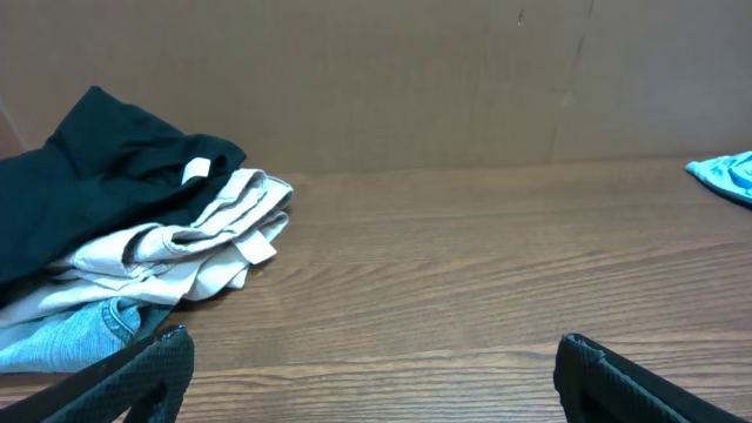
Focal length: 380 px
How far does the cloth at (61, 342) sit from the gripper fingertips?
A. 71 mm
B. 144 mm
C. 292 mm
C.
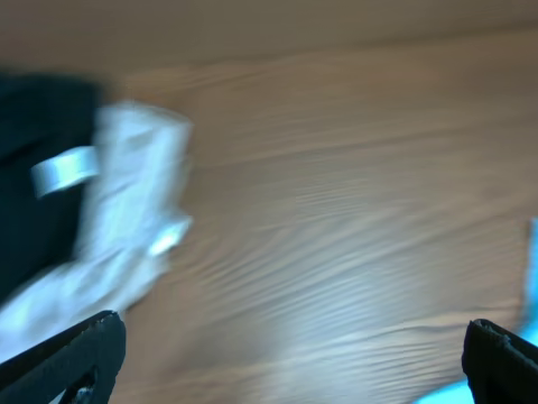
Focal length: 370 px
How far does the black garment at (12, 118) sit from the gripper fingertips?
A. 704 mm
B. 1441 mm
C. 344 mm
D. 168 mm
C.
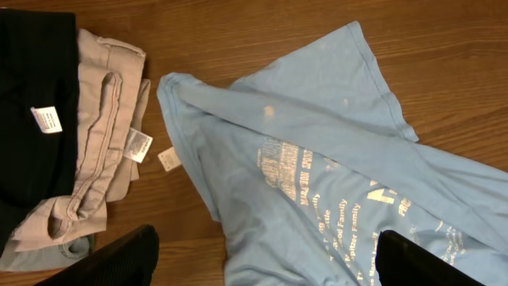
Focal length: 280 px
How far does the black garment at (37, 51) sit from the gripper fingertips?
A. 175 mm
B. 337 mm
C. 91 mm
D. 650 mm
B.
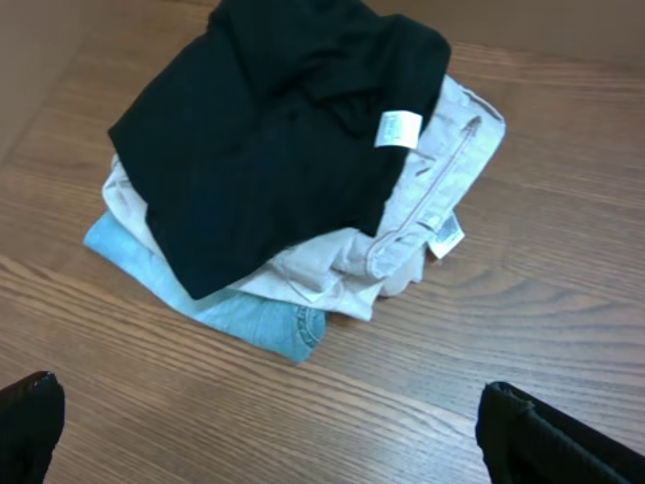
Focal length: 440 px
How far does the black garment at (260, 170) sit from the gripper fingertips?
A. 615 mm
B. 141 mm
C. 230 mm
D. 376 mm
C.
